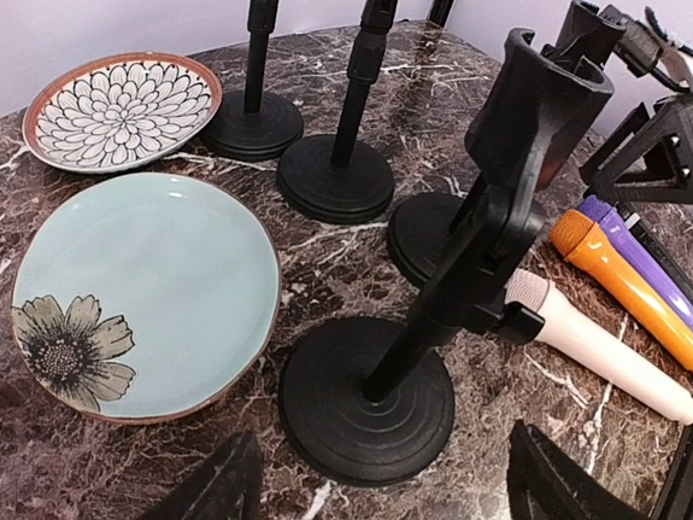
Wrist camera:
Should a planner that only sees the left half of the picture be able to grasp the purple microphone? Return JSON. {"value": "no"}
If a conveyor moved the purple microphone sideways until it reached the gripper, would it carry the purple microphone right or left in the camera image? Return JSON. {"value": "left"}
If each half of the frame held a separate inventory, which half's inventory, left or right, would be missing the flower-patterned plate at (148, 285)? Return JSON. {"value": "right"}
